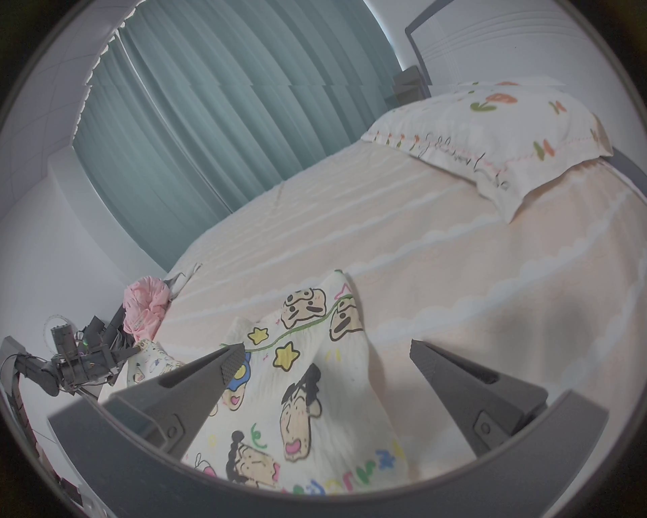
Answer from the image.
[INFO] viewer distance to the surface at column 251, row 339 (centimeters): 16
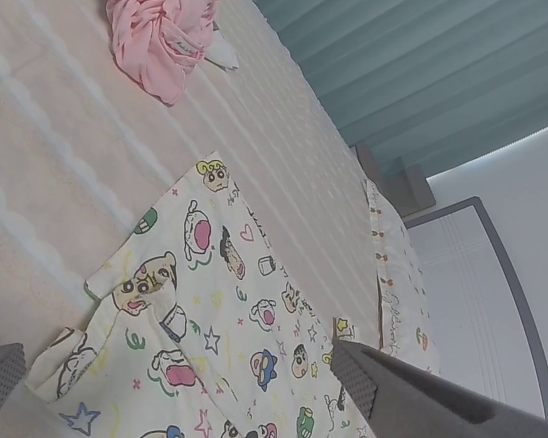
[INFO] viewer distance to the surface at column 450, row 265 (centimeters): 136
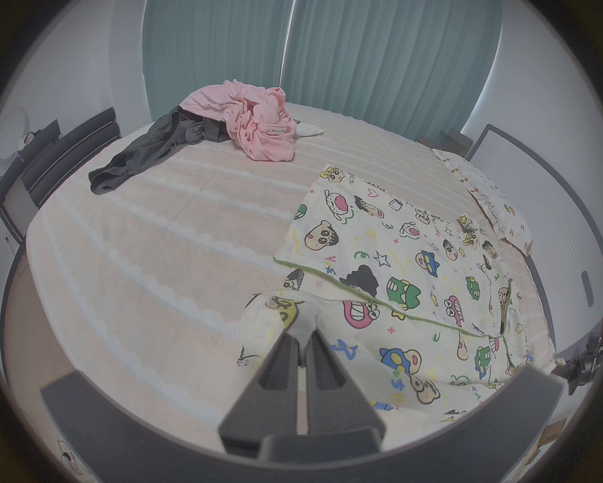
[INFO] viewer distance to the surface at column 295, row 263 (centimeters): 18
